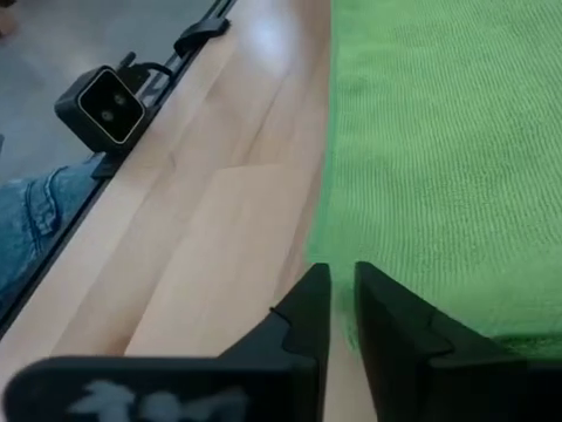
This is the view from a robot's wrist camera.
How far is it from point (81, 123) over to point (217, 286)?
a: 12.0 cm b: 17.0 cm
b: 17.0 cm
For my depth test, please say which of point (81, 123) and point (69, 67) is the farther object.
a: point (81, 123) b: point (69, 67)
b: point (69, 67)
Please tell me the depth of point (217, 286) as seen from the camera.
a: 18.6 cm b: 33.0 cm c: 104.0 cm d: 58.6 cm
a: 18.6 cm
